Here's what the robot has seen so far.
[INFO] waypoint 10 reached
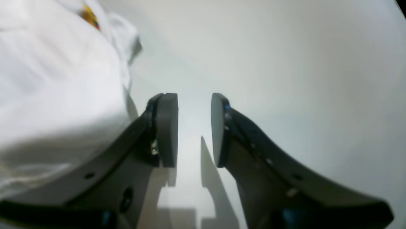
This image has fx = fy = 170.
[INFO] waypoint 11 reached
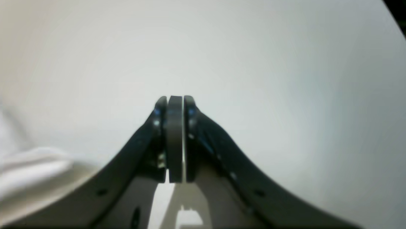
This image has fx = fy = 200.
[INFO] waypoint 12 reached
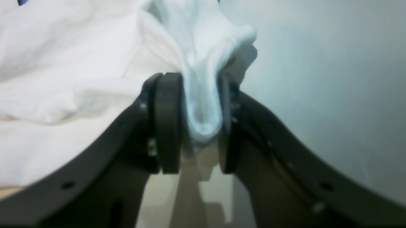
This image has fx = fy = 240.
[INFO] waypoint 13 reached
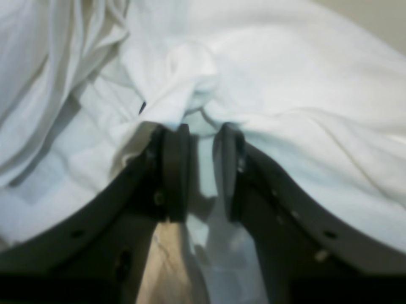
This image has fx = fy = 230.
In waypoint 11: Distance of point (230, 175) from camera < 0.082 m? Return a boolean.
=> true
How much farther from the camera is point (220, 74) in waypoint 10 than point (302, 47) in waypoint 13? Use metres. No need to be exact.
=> 0.10 m
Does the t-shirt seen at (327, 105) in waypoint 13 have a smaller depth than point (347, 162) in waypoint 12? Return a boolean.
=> true
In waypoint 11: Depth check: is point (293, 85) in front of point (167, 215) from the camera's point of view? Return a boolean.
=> false
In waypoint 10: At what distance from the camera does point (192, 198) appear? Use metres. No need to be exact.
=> 0.17 m
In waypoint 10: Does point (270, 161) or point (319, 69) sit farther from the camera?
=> point (319, 69)
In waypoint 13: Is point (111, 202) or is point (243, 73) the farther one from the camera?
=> point (243, 73)
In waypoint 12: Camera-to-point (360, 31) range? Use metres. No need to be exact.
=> 0.16 m
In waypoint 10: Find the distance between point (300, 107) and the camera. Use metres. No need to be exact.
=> 0.21 m
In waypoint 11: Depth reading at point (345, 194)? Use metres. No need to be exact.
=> 0.24 m
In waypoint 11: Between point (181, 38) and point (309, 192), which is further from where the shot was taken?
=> point (181, 38)
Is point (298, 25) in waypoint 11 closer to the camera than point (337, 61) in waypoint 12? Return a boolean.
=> false
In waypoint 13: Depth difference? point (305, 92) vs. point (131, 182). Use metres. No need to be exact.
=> 0.04 m
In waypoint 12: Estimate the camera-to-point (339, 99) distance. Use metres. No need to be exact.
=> 0.15 m
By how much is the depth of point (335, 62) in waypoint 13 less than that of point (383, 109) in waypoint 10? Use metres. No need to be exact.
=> 0.10 m
